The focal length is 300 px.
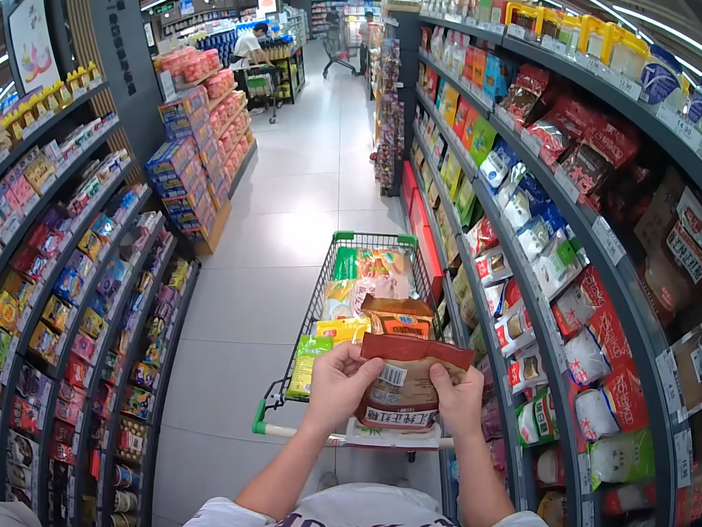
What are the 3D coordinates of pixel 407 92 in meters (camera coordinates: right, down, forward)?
(0.417, -1.237, 1.859)

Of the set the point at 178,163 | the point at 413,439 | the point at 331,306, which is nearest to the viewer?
the point at 413,439

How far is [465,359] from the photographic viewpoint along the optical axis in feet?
1.135

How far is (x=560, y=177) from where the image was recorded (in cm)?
53.4

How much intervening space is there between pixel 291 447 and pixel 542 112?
0.989m

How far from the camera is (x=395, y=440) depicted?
16.04 inches

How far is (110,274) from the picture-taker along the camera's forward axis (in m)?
1.134

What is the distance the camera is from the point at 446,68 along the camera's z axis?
1193 mm

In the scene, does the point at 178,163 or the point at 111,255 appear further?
the point at 178,163

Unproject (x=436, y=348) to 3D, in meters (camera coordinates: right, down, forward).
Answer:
(0.106, 0.104, 0.345)

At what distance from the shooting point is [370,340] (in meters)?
0.362

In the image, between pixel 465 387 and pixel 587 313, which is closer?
pixel 465 387

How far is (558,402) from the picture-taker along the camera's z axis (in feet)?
1.670

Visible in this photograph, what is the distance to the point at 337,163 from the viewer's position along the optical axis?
3041mm

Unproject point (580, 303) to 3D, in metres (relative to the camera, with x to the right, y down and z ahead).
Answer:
(0.561, 0.092, 0.559)

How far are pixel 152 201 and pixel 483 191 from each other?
192.6 cm

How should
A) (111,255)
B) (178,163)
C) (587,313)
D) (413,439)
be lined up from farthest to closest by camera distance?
1. (178,163)
2. (111,255)
3. (587,313)
4. (413,439)

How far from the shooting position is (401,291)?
1042mm

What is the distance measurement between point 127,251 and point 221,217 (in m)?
1.041

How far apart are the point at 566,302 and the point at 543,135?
438mm

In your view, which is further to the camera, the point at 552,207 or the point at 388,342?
the point at 552,207

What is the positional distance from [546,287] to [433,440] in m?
0.491

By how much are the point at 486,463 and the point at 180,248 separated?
2.134 meters
